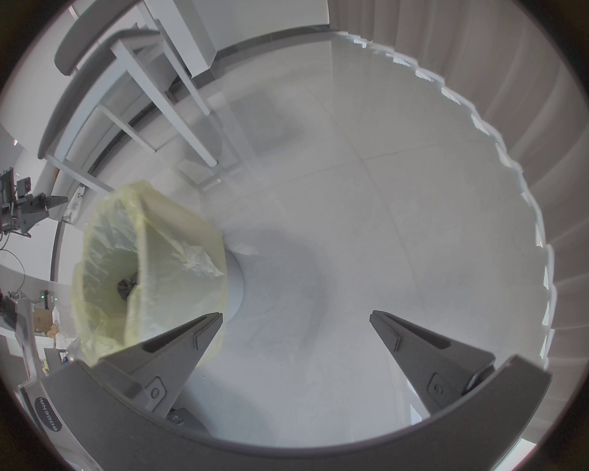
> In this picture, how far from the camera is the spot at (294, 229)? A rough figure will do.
Approx. 35 centimetres
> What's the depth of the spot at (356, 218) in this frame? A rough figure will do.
Approx. 33 centimetres
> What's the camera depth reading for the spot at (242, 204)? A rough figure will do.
Approx. 39 centimetres
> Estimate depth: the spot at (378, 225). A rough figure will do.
Approx. 32 centimetres
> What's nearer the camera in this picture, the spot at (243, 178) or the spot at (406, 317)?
The spot at (406, 317)
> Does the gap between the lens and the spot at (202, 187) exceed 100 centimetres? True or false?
False
